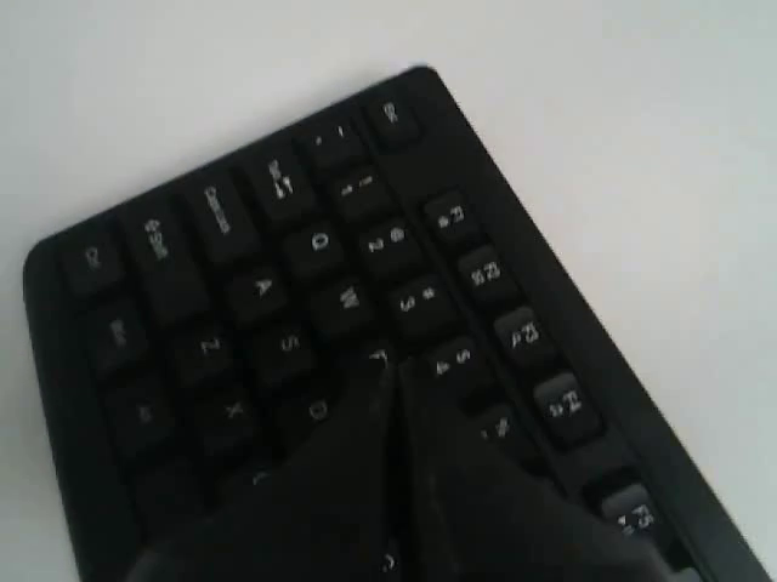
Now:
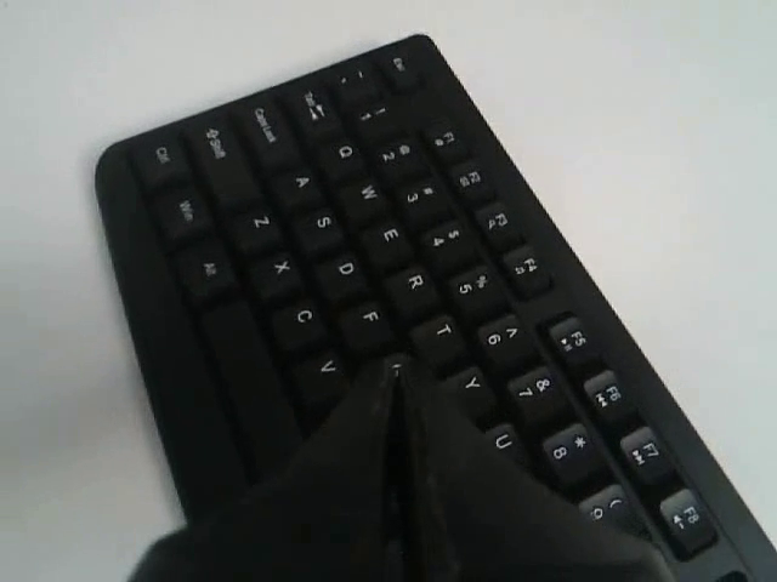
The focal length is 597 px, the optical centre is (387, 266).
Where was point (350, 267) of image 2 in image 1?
[321, 409]
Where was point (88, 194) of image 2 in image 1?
[16, 302]
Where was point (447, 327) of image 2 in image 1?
hidden
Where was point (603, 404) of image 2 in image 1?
out of view
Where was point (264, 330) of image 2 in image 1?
[209, 501]
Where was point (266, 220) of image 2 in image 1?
[216, 342]
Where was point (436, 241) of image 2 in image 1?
[437, 368]
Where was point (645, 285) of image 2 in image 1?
[737, 408]
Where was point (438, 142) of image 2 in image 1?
[442, 222]
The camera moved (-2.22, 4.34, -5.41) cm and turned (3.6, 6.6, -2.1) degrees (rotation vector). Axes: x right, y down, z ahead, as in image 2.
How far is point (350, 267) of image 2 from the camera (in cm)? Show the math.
Match in image 1: (321, 409)
Lens distortion: small
Corrected for the turn = (321, 409) rotated by (-3.6, -6.6, 2.1) degrees = (242, 449)
Shift in y = 449 - 267 = 182 px
Pixels from centre = 449 - 266 = 183 px
Depth = (focal length * move down - pixels from centre * move ahead) / shift = (597 * 4.34 - 183 * (-5.41)) / 182 = (2590.98 - (-990.03)) / 182 = 3581.01 / 182 = 19.7 cm
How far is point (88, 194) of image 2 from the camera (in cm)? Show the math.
Match in image 1: (16, 302)
Lens distortion: small
Corrected for the turn = (16, 302) rotated by (-3.6, -6.6, 2.1) degrees = (-92, 328)
Shift in x = -92 - 88 = -180 px
Pixels from centre = -92 - 387 = -479 px
Depth = (focal length * move right - pixels from centre * move ahead) / shift = (597 * (-2.22) - (-479) * (-5.41)) / (-180) = (-1325.34 - 2591.39) / (-180) = -3916.73 / (-180) = 21.8 cm
